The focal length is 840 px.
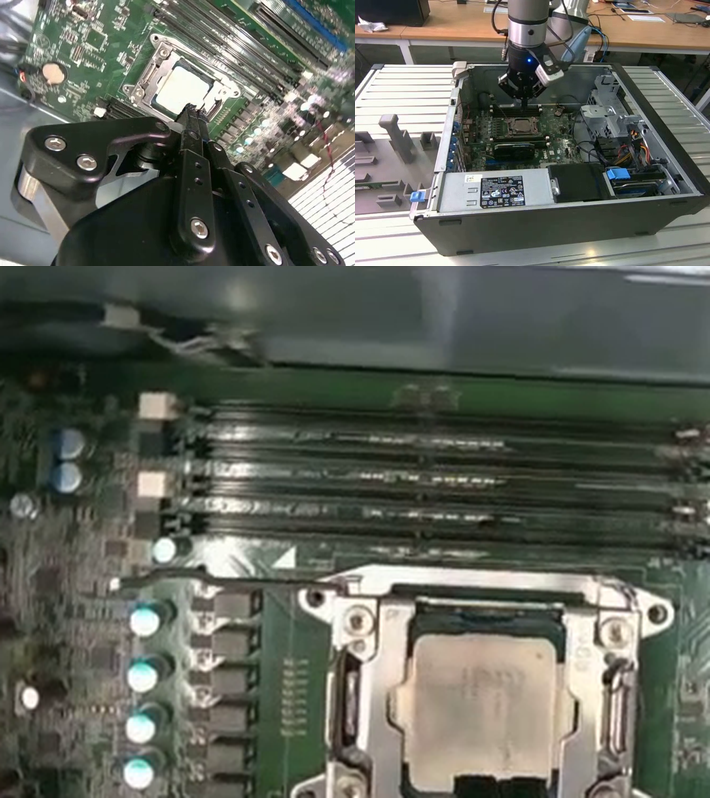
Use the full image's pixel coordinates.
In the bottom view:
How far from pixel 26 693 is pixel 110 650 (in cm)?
2.3

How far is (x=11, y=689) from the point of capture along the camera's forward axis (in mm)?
245

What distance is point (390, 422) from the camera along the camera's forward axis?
229 mm

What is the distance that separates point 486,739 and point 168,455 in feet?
0.367

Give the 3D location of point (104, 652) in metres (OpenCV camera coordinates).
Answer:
(-0.068, 0.033, 0.242)

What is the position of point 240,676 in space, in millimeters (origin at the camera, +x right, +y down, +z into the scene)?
(-30, 38, 233)

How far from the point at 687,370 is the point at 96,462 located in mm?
159

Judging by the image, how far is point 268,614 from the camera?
0.237 metres

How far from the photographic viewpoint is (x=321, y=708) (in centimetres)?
23.7

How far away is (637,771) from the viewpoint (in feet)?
0.752

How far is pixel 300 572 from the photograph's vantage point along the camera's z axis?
235 mm

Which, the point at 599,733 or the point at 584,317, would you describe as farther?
the point at 599,733

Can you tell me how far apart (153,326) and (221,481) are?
50 millimetres

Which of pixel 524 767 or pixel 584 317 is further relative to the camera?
pixel 524 767

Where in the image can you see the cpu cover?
[346, 704]

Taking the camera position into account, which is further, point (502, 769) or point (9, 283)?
point (502, 769)

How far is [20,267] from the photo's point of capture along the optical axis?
15.4cm

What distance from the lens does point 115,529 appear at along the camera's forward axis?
24.0 centimetres
